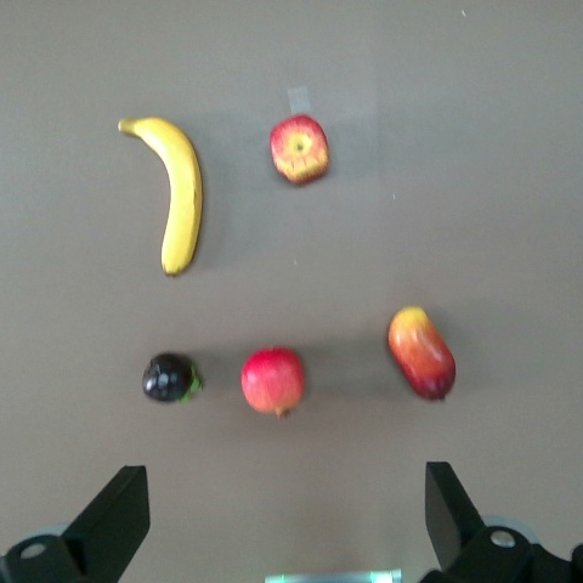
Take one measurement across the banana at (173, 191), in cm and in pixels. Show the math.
True size ~ 16.7 cm
Edges: (149, 116), (193, 255)
Size in pixels = sqrt((193 - 149)**2 + (255 - 116)**2) = 146 px
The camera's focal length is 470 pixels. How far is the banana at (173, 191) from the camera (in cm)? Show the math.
Depth = focal length * true size / size in pixels = 470 * 16.7 / 146 = 53.8 cm
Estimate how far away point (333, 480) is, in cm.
65.1
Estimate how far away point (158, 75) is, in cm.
55.0
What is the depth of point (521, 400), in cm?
62.8
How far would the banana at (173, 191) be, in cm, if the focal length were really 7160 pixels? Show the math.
Depth = focal length * true size / size in pixels = 7160 * 16.7 / 146 = 819.0 cm
